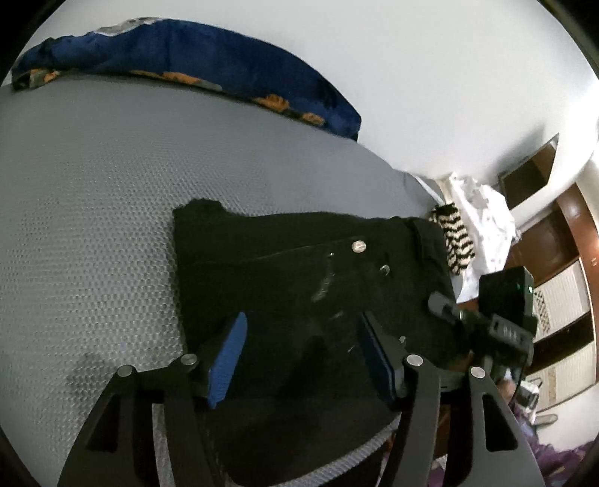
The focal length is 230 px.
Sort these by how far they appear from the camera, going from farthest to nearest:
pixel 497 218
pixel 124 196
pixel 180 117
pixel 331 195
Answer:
pixel 497 218
pixel 331 195
pixel 180 117
pixel 124 196

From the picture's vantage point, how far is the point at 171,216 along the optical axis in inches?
7.51

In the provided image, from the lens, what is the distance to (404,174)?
2.656 feet

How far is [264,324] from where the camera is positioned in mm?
159

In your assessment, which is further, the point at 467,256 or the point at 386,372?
the point at 467,256

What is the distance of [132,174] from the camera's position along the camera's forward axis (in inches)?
7.08

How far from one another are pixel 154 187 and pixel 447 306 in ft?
1.004

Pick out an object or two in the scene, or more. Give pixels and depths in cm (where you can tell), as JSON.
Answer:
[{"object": "striped black-and-white cloth", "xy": [455, 240], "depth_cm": 71.5}, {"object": "black pants", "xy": [300, 270], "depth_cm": 18.0}, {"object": "grey textured mattress", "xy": [94, 225]}]

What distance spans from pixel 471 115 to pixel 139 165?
0.967 meters

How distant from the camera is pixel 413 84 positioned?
455mm

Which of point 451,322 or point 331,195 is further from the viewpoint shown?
point 331,195

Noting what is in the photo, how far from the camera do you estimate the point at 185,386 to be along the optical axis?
6.0cm

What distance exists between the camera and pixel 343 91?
0.470 metres

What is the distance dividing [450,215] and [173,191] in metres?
0.896

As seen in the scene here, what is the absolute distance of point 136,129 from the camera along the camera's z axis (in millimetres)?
200

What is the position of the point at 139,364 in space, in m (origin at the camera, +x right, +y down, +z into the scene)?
(-0.116, 0.080, 0.124)

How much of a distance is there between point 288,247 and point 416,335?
142mm

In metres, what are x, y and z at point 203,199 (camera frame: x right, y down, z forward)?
(-0.089, -0.050, 0.196)
